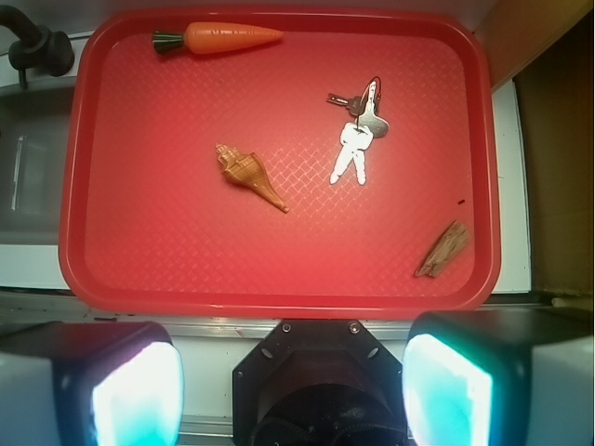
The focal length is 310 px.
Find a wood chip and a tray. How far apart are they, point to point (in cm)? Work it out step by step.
Wood chip: pixel (443, 250), depth ≈ 28.5 cm
Tray: pixel (279, 302), depth ≈ 28.2 cm
Gap across the image ≈ 16.3 cm
Depth gap = 28.5 − 28.2 = 0.3 cm
Straight-line distance = √(gap across the image² + depth gap²) = √(16.3² + 0.3²) = 16.3 cm
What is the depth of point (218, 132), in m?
0.30
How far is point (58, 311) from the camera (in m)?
0.31
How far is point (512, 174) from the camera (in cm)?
30.0
